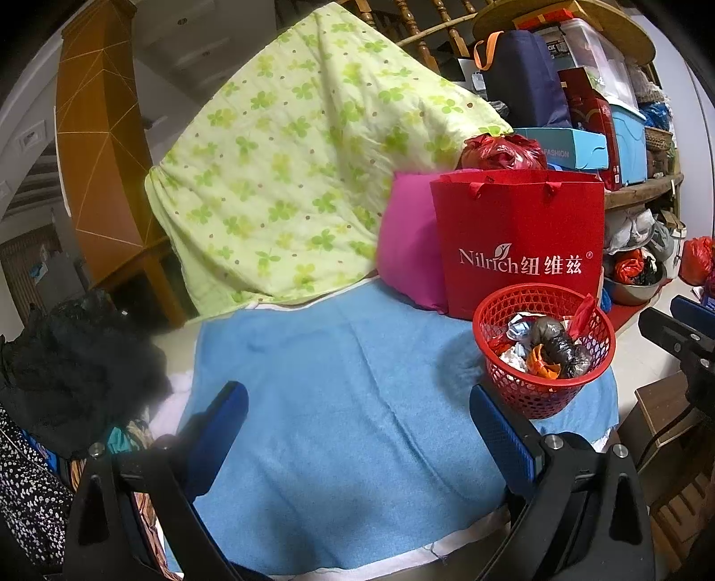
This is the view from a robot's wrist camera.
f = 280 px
Q1. What's the camera depth reading for the spot at column 551, row 340? In inches, please. Return JSON.
A1. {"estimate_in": 12.5}

Q2. Need depth of the spot at column 342, row 239 from the camera. In inches, please. Return JSON.
A2. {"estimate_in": 44.1}

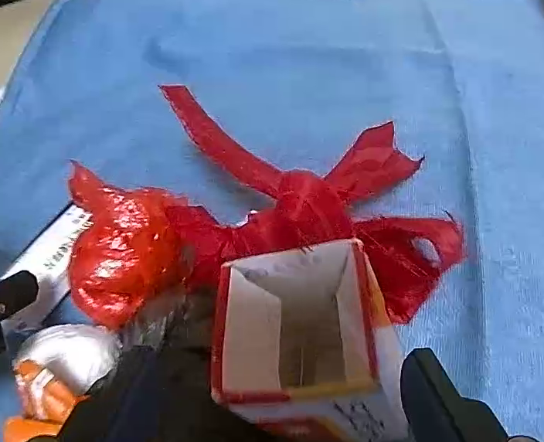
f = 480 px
Q3. What's the camera depth reading for the spot at column 491, row 234? In inches, please. Return JSON.
A3. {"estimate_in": 9.1}

Q4. Need depth of the spot at column 366, row 32 from the camera. In inches, please. Return JSON.
A4. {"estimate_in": 17.3}

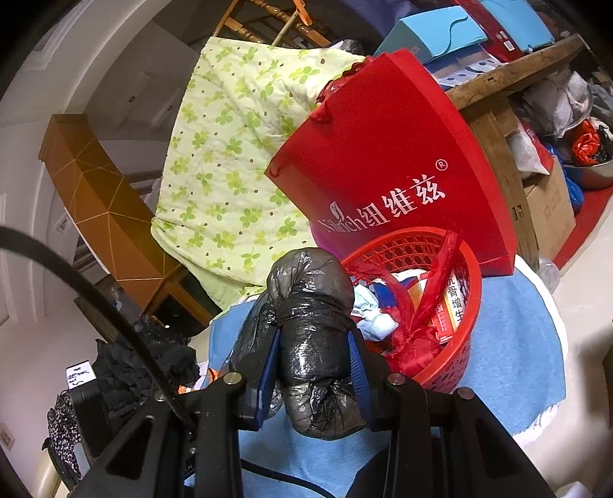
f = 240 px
Q5. What's the camera depth reading for the spot at column 189, row 215? In inches, please. Return JSON.
A5. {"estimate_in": 49.8}

Q6. Need depth of the spot at column 118, row 362 from the camera. In inches, please. Return JSON.
A6. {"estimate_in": 29.3}

